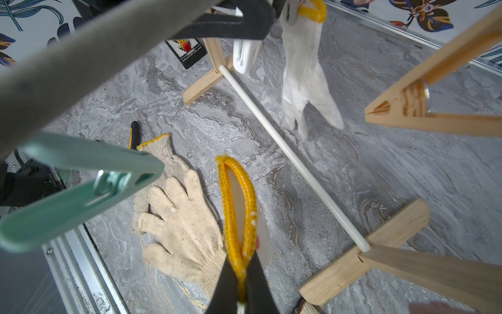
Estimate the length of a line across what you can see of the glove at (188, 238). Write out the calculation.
Actual size ≈ 14.5 cm
Opposite edges: (143, 257), (218, 226)
Size in the image = √((218 - 143)² + (257 - 226)²) = 81 px
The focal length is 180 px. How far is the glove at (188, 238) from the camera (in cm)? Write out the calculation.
Depth = focal length × actual size / size in the image = 180 × 14.5 / 81 = 32.2 cm
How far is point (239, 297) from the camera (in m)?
0.06
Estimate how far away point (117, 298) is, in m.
0.32
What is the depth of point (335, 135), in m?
0.33
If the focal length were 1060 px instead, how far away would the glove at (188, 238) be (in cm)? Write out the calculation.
Depth = focal length × actual size / size in the image = 1060 × 14.5 / 81 = 189.8 cm
